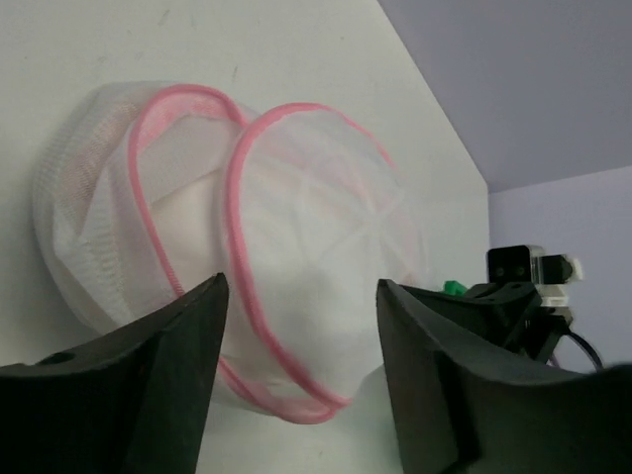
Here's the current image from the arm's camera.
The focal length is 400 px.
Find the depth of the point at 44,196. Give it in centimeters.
about 17.9 cm

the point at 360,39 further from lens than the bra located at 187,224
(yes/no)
yes

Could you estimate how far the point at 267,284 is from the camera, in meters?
about 0.169 m

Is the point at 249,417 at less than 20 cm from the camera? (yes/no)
no

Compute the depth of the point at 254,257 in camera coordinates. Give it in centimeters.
about 16.8 cm

